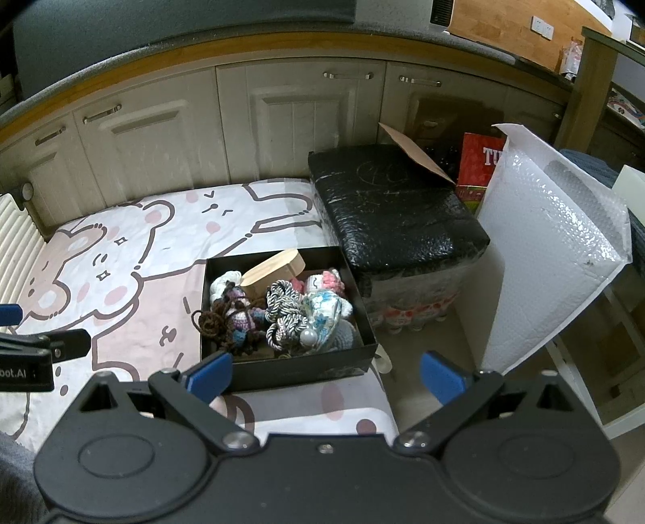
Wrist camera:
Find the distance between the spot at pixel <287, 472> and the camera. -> 1.9 inches
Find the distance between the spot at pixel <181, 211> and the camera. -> 23.3 inches
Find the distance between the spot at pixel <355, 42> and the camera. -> 17.3 inches
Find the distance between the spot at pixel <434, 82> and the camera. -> 21.1 inches
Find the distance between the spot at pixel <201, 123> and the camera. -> 20.9 inches
